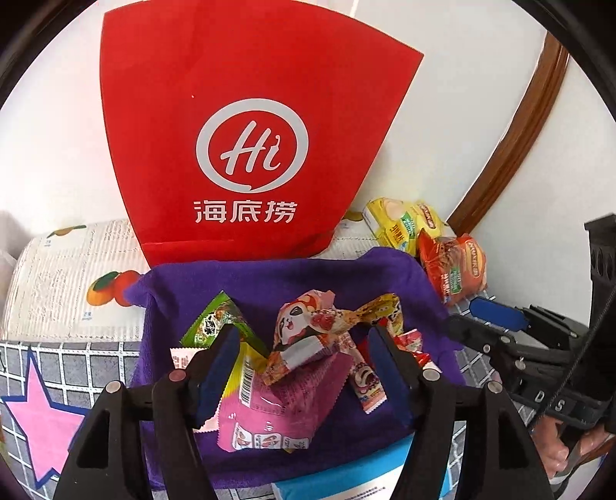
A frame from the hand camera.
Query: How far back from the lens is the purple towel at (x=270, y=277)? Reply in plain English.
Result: The purple towel at (x=270, y=277) has a depth from the camera of 24.8 centimetres.
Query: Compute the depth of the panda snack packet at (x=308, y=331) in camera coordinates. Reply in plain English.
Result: The camera's distance to the panda snack packet at (x=308, y=331) comes out to 16.3 centimetres.
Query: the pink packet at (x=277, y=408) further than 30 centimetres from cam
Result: No
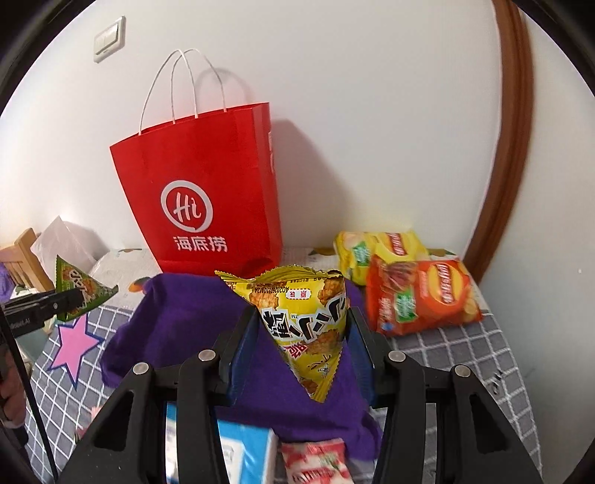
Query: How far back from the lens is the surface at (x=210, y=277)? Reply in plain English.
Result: The surface at (x=210, y=277) has a depth from the camera of 34.0 centimetres.
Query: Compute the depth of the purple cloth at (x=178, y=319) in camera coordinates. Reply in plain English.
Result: The camera's distance to the purple cloth at (x=178, y=319) comes out to 31.1 centimetres.
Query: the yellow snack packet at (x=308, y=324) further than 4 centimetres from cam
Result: Yes
